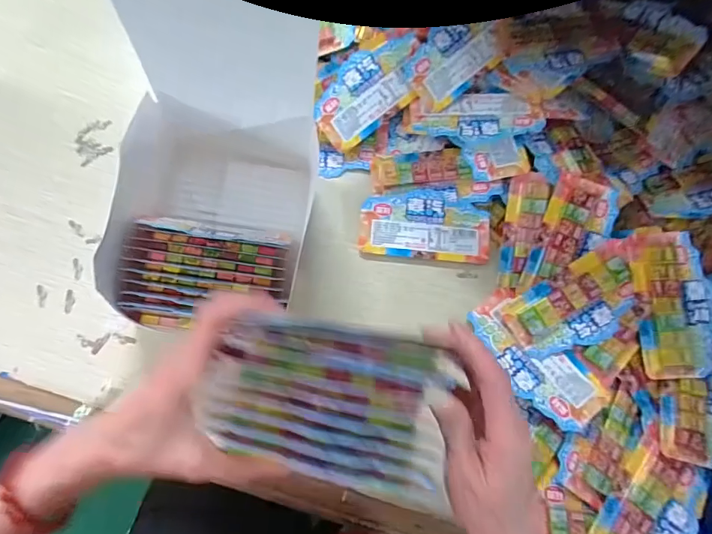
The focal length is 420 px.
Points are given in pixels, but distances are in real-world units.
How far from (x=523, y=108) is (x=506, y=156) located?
0.055m

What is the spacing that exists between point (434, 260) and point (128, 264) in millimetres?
312

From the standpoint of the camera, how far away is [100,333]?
39.9 centimetres

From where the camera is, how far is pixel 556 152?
493 millimetres

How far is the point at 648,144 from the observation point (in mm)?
541

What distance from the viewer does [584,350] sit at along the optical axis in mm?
452

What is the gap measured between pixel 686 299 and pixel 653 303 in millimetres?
36

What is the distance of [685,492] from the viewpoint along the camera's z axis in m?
0.431

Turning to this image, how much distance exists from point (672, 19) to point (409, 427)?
56.1cm

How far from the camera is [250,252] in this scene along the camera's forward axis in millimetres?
407

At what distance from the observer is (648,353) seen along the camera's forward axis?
17.58 inches

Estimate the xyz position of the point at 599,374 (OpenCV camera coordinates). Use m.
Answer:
(0.243, 0.109, 0.445)

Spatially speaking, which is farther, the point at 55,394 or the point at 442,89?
the point at 442,89

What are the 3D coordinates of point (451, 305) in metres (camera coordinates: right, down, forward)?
(0.102, 0.042, 0.466)

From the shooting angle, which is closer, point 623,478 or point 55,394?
point 55,394

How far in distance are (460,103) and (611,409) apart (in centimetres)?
36.1

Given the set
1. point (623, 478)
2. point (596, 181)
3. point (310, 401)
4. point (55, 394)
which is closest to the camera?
point (310, 401)

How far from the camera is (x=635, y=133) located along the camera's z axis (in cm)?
54.4

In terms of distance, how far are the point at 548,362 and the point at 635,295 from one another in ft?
0.369

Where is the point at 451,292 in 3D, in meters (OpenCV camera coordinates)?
(0.103, 0.028, 0.470)

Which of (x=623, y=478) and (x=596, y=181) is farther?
(x=596, y=181)

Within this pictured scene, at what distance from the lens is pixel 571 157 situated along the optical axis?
49.2 cm

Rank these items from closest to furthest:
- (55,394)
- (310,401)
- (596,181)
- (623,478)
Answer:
1. (310,401)
2. (55,394)
3. (623,478)
4. (596,181)
